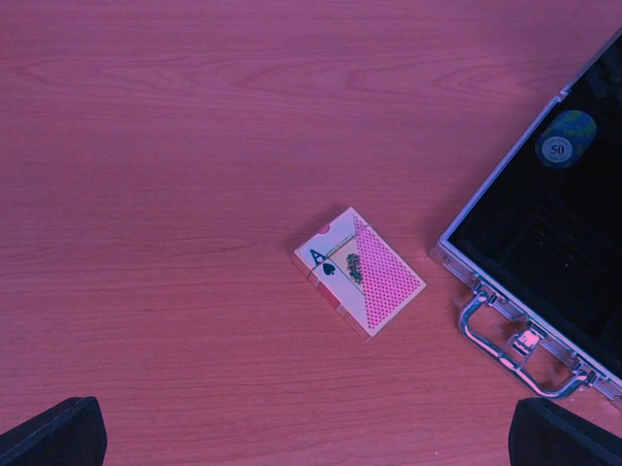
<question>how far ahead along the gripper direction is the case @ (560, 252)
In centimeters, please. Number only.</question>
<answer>27.3</answer>
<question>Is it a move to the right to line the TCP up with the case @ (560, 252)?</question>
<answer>Yes</answer>
